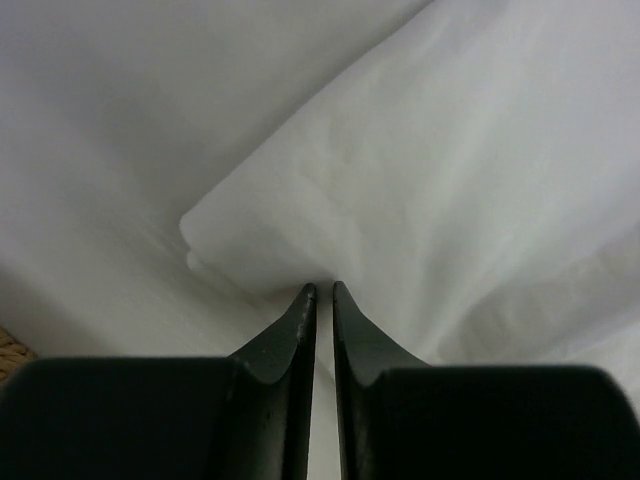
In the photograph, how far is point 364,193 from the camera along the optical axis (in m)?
0.14

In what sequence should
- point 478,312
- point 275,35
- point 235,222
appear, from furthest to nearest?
point 478,312 > point 235,222 > point 275,35

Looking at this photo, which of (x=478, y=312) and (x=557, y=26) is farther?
(x=478, y=312)

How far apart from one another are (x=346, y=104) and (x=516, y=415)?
0.368 ft

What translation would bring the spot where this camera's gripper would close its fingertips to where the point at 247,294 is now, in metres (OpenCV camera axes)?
(-0.029, 0.002, 0.005)

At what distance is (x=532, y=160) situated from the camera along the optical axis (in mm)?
138

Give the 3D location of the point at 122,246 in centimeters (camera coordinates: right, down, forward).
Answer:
(-7.4, 0.2, 14.2)

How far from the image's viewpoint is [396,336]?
0.17 metres

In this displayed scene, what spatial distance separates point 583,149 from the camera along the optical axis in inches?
5.39

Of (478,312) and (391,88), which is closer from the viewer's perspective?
(391,88)

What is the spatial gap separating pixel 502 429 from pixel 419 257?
0.402 feet

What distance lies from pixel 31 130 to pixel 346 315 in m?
0.12

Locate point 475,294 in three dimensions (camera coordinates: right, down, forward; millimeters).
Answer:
(61, 22, 159)

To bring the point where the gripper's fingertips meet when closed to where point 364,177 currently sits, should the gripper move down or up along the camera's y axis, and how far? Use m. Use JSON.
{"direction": "up", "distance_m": 0.041}

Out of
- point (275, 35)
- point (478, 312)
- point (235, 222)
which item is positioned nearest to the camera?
point (275, 35)

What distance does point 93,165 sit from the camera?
130mm

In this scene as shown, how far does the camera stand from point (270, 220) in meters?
0.14

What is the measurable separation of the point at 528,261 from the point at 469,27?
0.09m

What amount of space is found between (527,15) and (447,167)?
0.05 meters

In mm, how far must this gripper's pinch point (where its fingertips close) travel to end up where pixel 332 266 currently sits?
10

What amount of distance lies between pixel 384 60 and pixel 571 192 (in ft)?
0.28

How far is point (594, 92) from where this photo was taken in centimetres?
13.0

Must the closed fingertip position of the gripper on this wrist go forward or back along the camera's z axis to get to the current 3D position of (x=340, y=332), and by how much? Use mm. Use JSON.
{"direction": "back", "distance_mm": 53}

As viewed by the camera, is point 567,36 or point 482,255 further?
point 482,255

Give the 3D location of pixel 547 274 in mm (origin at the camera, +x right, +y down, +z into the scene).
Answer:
(90, 13, 157)

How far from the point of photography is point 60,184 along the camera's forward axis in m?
0.13

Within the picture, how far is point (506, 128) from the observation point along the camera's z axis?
133mm
